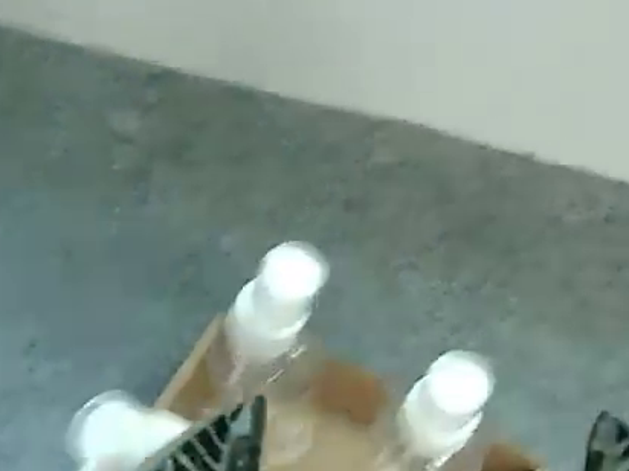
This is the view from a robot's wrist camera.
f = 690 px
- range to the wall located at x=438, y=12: 36.0cm
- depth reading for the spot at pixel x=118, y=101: 43.3cm
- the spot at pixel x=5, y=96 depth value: 43.3cm
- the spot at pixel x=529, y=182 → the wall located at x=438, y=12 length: 11.1cm
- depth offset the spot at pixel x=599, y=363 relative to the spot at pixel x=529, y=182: -6.5cm
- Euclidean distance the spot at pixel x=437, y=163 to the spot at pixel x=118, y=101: 19.8cm
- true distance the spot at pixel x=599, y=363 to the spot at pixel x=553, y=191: 10.8cm
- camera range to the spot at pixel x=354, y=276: 36.3cm
